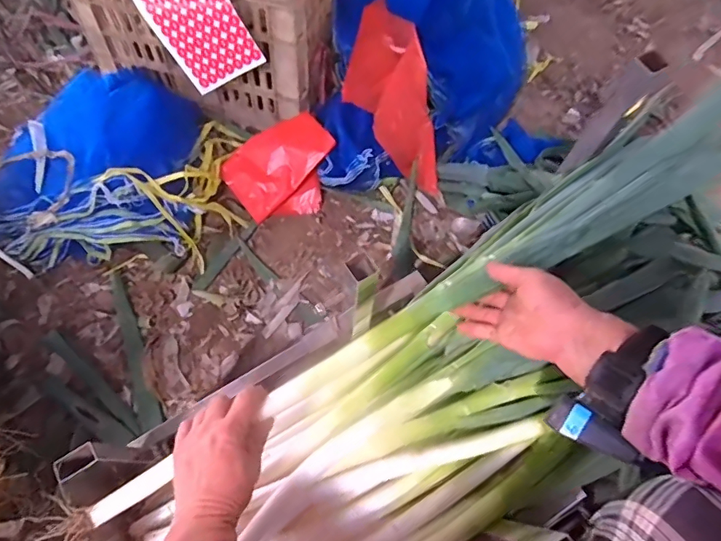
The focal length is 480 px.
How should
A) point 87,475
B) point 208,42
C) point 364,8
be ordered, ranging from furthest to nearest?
1. point 364,8
2. point 208,42
3. point 87,475

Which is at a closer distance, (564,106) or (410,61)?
(410,61)

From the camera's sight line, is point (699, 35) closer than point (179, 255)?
No

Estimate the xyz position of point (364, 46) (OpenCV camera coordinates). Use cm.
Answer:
(0.4, -43.9, 96.5)

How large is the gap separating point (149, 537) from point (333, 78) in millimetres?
940

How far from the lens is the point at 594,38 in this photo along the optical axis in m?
1.292

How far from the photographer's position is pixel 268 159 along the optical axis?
0.958 meters

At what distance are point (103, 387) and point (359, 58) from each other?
0.771 metres

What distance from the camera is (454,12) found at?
103.0cm

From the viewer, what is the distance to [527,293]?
0.460m

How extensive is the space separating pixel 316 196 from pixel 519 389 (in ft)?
1.953

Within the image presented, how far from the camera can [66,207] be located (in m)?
0.847

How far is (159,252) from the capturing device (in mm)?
905

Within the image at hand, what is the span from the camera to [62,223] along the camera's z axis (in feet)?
2.800

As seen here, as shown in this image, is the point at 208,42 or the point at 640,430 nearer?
the point at 640,430

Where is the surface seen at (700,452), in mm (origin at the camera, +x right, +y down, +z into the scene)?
(226, 123, 338)

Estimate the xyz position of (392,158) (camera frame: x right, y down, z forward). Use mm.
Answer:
(57, -215, 945)

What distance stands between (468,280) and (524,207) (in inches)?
8.28

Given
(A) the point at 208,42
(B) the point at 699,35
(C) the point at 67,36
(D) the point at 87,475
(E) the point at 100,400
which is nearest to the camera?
(D) the point at 87,475

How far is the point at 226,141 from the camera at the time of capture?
39.31 inches

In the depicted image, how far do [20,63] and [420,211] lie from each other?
0.999 metres

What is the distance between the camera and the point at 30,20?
1.146 m

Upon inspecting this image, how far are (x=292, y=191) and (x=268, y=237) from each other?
0.106m
